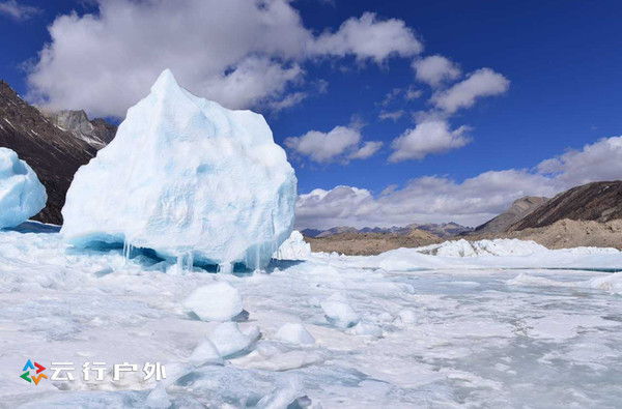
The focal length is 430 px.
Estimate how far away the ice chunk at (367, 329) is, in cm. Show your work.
Opposite edges: (352, 328), (382, 332)
Actual size ~ 40.8 cm
Size in pixels = sqrt((382 - 352)**2 + (332 - 328)**2) = 30 px
Distance = focal length * actual size / size in pixels = 430 * 40.8 / 30 = 584.8 cm
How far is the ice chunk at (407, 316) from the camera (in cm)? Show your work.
Opposite edges: (397, 316), (417, 316)
Actual size ~ 31.3 cm
Size in pixels = 417 - 397 = 20 px
Distance = focal length * actual size / size in pixels = 430 * 31.3 / 20 = 673.0 cm
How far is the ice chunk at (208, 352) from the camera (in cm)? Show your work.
Opposite edges: (189, 359), (223, 359)
Actual size ~ 30.2 cm
Size in pixels = 223 - 189 = 34 px
Distance = focal length * actual size / size in pixels = 430 * 30.2 / 34 = 381.9 cm
